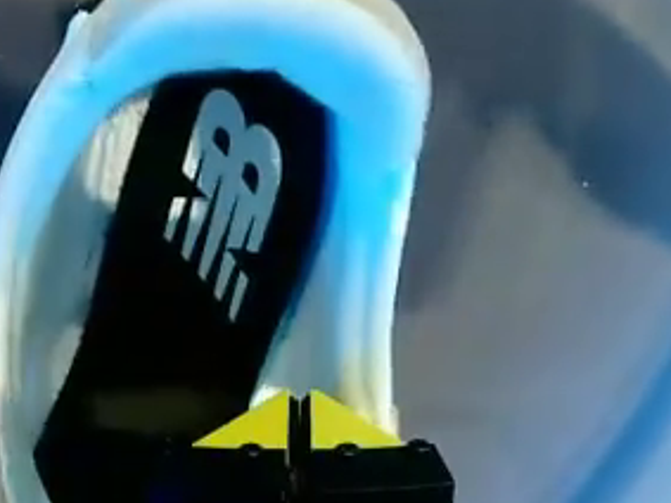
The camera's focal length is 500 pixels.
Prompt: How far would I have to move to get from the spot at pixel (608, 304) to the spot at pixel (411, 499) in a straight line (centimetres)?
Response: Around 26.0 centimetres.

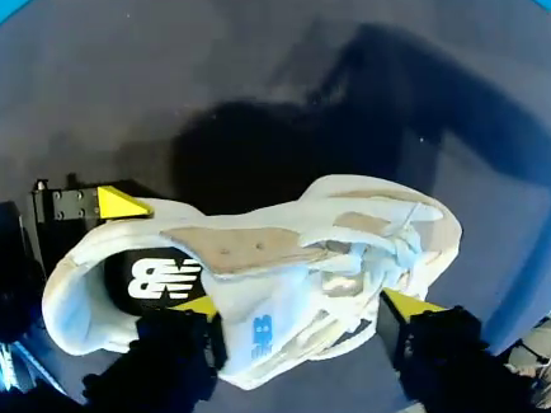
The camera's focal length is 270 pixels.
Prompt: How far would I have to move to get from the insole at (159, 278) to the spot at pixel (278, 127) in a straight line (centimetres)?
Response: Around 14.1 centimetres.

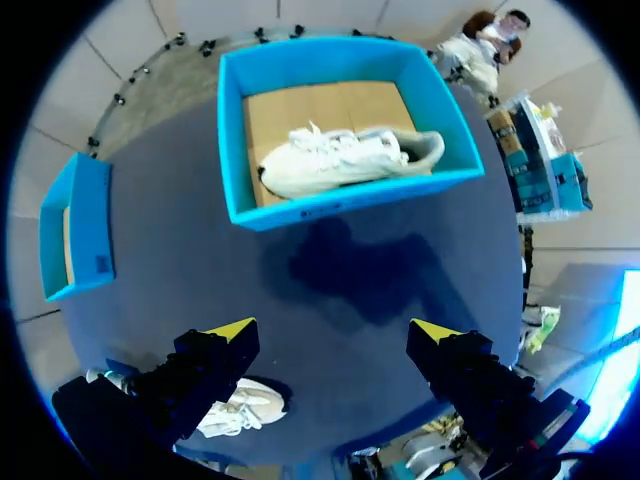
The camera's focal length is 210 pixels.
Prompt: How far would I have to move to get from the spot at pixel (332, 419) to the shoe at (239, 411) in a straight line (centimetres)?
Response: Around 22.6 centimetres.

